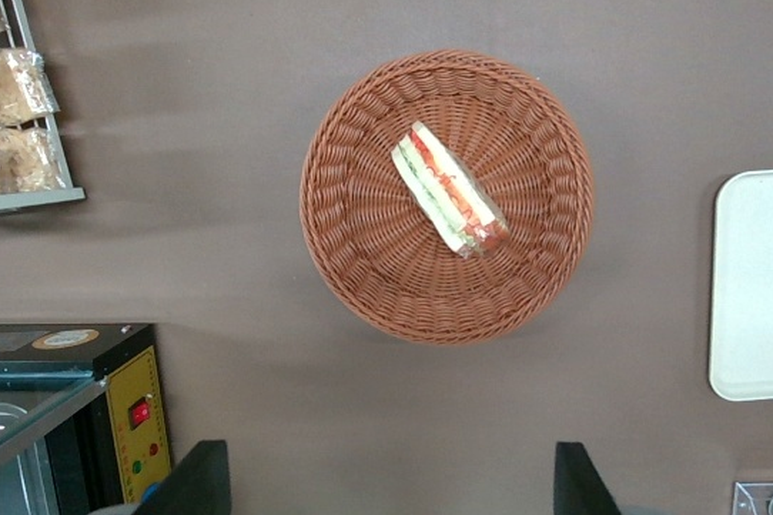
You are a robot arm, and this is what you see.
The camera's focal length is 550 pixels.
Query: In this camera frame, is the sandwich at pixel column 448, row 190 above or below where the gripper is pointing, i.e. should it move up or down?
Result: Up
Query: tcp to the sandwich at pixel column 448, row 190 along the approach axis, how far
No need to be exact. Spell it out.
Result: Thirty-six centimetres
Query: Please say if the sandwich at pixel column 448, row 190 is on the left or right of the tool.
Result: Right
